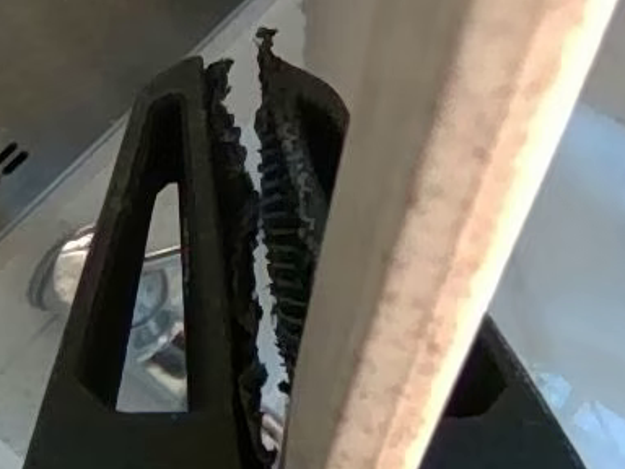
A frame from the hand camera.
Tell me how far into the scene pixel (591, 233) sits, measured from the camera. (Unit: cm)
67.7 centimeters
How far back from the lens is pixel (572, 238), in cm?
67.5 centimeters
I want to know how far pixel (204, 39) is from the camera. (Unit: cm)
61.3 centimeters
